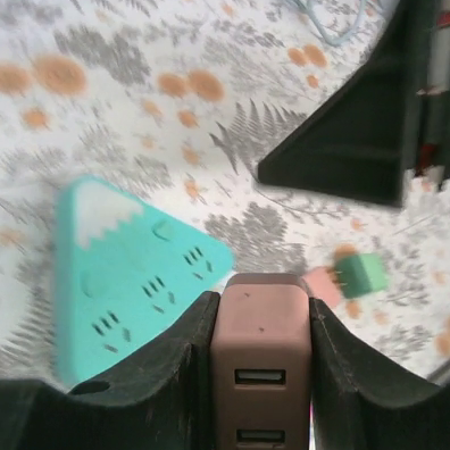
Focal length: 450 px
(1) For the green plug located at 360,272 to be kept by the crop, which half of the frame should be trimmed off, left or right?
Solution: left
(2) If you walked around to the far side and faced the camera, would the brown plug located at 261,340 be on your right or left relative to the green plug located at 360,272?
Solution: right
